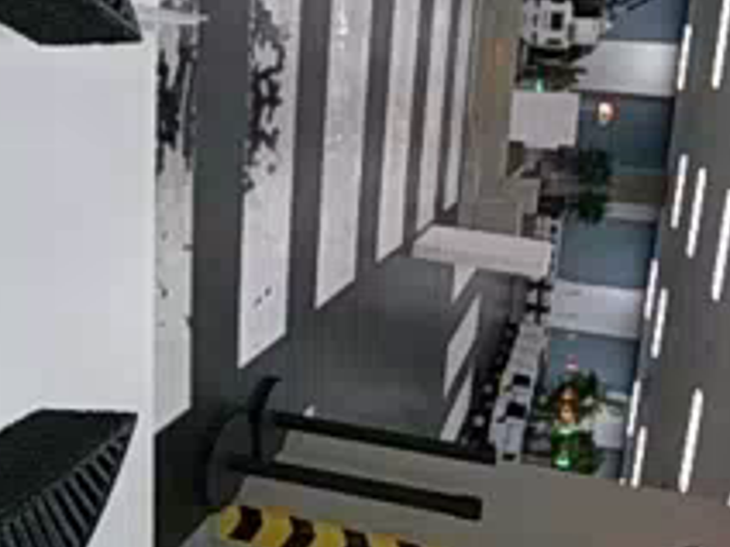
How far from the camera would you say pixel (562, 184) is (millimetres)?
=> 13445 mm.
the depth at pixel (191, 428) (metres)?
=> 2.368 m.
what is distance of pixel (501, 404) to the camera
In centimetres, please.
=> 966.6 cm.
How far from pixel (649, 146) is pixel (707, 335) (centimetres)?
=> 552.7 cm.
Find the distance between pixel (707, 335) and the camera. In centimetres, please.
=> 831.4 cm.
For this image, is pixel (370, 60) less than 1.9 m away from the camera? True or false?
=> False.
